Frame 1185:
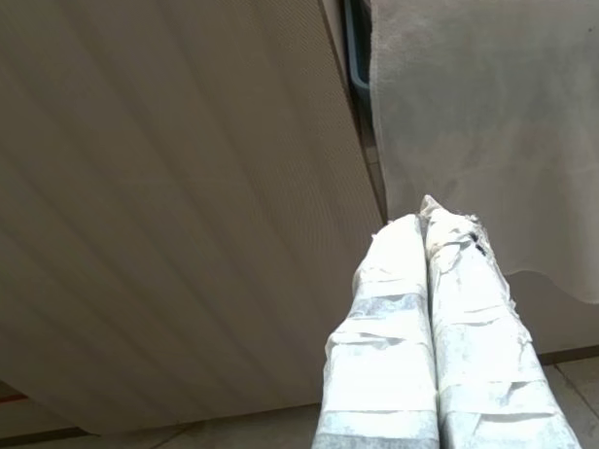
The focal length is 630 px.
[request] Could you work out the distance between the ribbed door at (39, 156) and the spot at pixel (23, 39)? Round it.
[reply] 9 cm
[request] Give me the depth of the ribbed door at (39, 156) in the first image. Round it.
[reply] 40 cm
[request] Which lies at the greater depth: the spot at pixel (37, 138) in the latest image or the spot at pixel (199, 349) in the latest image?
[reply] the spot at pixel (199, 349) in the latest image
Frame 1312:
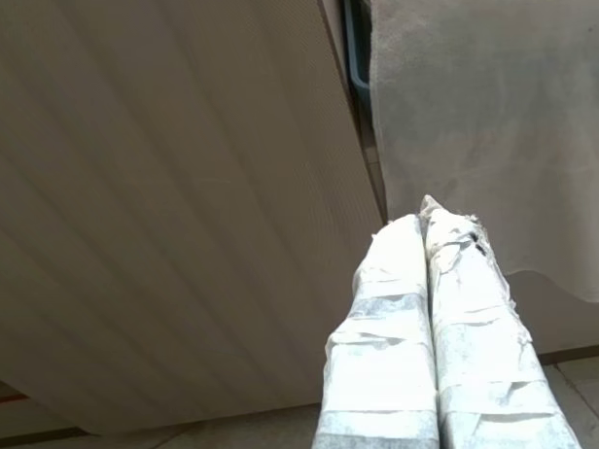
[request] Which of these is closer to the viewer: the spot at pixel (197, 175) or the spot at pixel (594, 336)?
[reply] the spot at pixel (197, 175)
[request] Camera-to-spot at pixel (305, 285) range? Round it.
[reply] 52 cm
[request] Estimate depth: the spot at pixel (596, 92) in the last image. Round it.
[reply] 37 cm
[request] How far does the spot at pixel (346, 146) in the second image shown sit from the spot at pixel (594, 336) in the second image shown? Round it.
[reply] 41 cm
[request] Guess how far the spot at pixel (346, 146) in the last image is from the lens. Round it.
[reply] 40 cm
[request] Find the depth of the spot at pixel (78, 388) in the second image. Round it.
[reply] 67 cm
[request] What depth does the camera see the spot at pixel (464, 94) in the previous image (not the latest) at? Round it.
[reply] 38 cm
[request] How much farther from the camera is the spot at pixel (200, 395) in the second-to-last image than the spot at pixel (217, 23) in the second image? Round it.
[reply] 36 cm
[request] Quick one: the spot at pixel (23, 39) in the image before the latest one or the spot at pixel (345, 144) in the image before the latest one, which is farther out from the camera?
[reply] the spot at pixel (345, 144) in the image before the latest one
